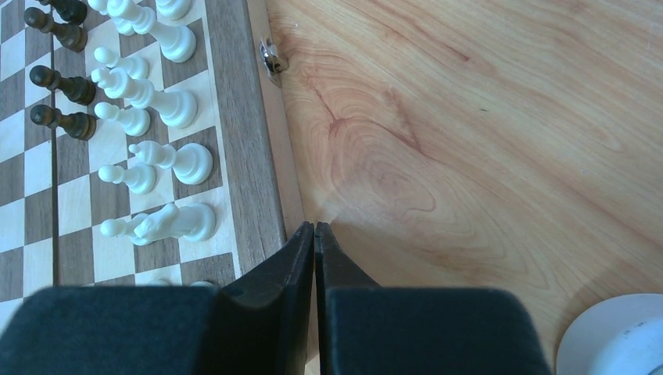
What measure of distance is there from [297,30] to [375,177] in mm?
93

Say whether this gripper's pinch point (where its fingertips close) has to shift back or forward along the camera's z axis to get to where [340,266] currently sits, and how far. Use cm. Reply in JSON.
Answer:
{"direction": "back", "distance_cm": 5.6}

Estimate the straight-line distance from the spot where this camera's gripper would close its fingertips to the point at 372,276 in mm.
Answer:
33

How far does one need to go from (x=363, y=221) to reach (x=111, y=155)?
14.5 cm

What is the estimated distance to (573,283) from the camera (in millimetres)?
122

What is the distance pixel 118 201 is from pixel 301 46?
12.9 centimetres

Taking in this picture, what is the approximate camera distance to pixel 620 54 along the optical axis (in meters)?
0.126

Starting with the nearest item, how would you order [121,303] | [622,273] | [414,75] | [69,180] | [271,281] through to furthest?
[121,303], [271,281], [622,273], [414,75], [69,180]

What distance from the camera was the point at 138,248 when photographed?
170 millimetres

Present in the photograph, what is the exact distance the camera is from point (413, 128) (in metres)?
0.152

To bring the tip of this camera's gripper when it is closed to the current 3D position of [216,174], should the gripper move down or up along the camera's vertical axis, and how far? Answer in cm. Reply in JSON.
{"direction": "up", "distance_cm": 2.5}

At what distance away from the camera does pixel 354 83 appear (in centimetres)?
16.5

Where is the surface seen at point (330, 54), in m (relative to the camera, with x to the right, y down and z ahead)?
(0.001, -0.067, 0.172)

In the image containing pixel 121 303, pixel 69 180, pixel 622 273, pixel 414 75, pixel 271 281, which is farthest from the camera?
pixel 69 180

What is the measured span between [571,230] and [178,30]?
0.642 ft

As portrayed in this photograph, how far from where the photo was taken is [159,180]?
171 millimetres

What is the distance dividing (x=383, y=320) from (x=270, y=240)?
117 millimetres

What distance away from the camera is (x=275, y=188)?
147mm

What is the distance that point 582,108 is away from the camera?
0.128 meters

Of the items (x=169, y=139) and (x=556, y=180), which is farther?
(x=169, y=139)

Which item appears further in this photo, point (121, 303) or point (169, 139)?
point (169, 139)

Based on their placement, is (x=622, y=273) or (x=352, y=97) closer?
(x=622, y=273)

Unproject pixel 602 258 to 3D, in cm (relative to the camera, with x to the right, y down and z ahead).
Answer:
(9.9, 2.6, 12.0)

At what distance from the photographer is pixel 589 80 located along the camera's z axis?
12.8cm

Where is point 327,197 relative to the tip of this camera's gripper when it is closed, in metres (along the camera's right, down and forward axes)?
(0.006, -0.014, 0.014)

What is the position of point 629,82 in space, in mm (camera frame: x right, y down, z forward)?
(112, -38, 124)

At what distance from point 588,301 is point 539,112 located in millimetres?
73
